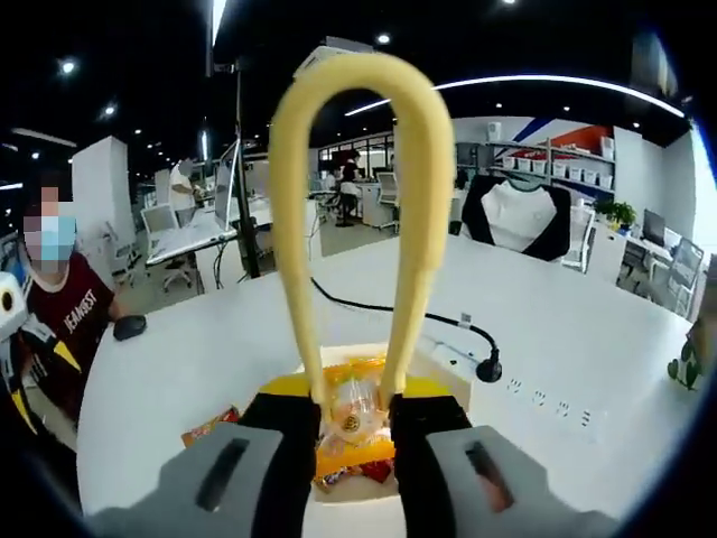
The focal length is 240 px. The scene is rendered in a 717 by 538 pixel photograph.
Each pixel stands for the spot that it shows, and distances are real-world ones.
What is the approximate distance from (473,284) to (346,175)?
181.67 inches

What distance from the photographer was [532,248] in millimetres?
663

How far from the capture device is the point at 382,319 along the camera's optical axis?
39.2 cm

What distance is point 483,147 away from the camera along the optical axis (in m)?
3.006

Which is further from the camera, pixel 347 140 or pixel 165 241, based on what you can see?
pixel 347 140

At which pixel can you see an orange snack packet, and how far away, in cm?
(353, 424), 9.3 cm

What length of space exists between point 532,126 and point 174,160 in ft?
24.841

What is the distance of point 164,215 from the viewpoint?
182.8 cm

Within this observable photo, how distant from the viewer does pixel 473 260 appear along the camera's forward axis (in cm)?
62.6

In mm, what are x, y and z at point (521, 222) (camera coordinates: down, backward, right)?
(-166, -707, 615)

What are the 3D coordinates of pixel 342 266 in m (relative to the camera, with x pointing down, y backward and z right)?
(-0.003, -0.625, -0.036)

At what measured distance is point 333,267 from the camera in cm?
61.4

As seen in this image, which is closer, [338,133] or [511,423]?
[511,423]

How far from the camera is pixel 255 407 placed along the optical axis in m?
0.068

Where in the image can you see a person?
[62,318]

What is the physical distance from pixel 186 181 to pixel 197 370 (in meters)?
3.288

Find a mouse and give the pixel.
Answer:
(129, 326)

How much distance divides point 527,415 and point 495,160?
4920 mm

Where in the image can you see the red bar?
[207,426]

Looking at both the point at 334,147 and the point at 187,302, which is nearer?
the point at 187,302

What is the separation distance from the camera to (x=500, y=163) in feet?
11.977
